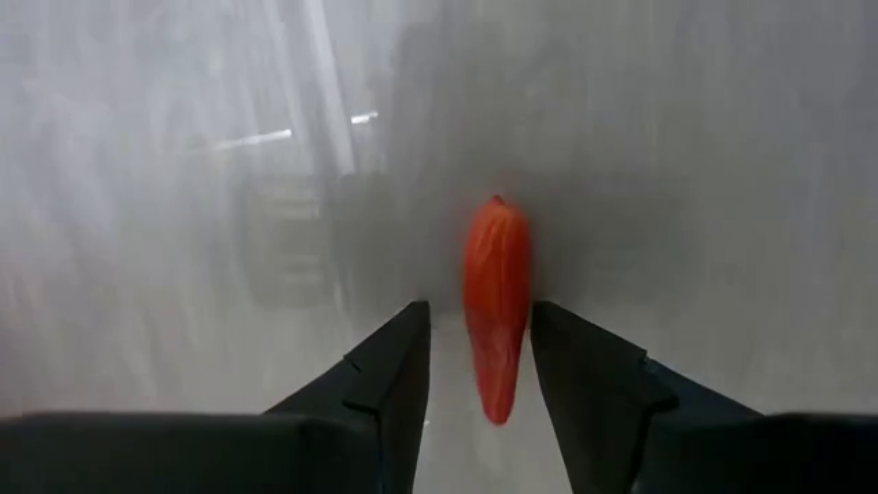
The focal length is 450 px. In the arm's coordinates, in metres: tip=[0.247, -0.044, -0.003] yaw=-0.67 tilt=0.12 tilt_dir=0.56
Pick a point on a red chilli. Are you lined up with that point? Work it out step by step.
Red chilli: at (497, 280)
Where the gripper would land: (483, 328)
Error right in the image: about 0.002 m
Error up in the image: about 0.015 m
Image right, in the arm's axes = (cos(yaw), sin(yaw)) = (cos(-0.67), sin(-0.67)) = (0.784, -0.621)
Image up, in the arm's axes = (-sin(yaw), cos(yaw)) = (0.621, 0.784)
Move = error right * image right + error up * image up = 0.002 * (0.784, -0.621) + 0.015 * (0.621, 0.784) = (0.011, 0.011) m
Target = tip + move = (0.247, -0.044) + (0.011, 0.011) = (0.258, -0.033) m
Length of the move = sqrt(0.011^2 + 0.011^2) = 0.016 m
Lined up (within 0.02 m)? 0.016 < 0.02, so yes
